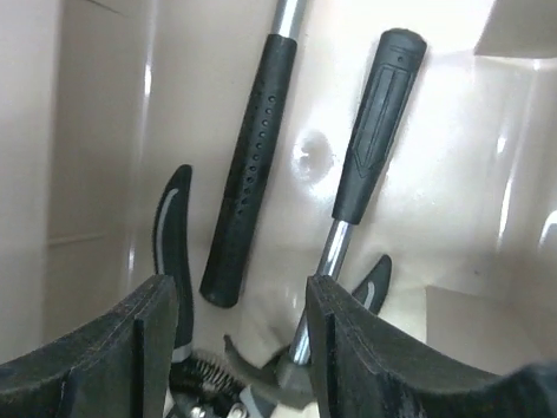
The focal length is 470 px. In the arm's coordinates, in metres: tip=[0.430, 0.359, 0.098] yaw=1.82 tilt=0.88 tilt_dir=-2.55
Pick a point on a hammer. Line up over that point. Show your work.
Hammer: pixel (375, 117)
Going straight down, the gripper lands at: (308, 258)
Error right in the picture: about 0.033 m
Error up in the picture: about 0.060 m
Picture right, in the arm's axes = (cos(yaw), sin(yaw)) = (cos(1.82), sin(1.82)) = (-0.247, 0.969)
Picture up, in the arm's axes = (-sin(yaw), cos(yaw)) = (-0.969, -0.247)
Move = error right * picture right + error up * picture up = 0.033 * (-0.247, 0.969) + 0.060 * (-0.969, -0.247) = (-0.066, 0.017) m
Goal = tip + move = (0.430, 0.359) + (-0.066, 0.017) = (0.364, 0.376) m
Length of the move = sqrt((-0.066)^2 + 0.017^2) = 0.068 m
Lined up before moving (within 0.02 m)? 0.068 >= 0.02, so no
